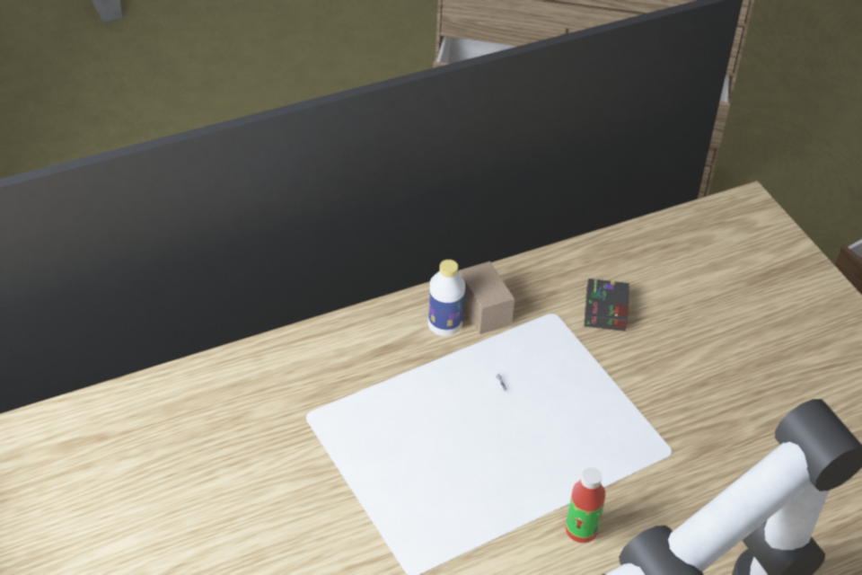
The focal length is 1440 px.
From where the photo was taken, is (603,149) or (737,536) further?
(603,149)

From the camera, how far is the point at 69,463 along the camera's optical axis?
2.313 metres

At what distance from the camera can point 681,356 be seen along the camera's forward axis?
2521mm

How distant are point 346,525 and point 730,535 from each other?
62.5 centimetres

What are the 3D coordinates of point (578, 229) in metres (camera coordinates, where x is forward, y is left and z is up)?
(3.001, -0.307, 0.120)

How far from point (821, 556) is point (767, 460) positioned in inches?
9.67

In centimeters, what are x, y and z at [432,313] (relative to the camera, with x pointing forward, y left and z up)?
(251.0, -0.2, -4.5)

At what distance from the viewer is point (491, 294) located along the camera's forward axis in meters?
2.513

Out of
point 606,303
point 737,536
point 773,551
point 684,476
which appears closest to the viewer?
point 737,536

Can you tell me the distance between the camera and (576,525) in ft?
7.269

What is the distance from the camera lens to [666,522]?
2275 mm

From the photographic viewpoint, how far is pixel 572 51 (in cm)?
263.6

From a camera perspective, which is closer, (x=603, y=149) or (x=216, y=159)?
(x=216, y=159)

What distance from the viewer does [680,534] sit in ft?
6.366

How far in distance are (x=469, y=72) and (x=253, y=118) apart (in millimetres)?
401

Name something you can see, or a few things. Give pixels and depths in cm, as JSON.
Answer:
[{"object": "bottle", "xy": [585, 507], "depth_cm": 217.5}]

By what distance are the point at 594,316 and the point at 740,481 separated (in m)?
0.644

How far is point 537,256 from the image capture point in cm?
268.1
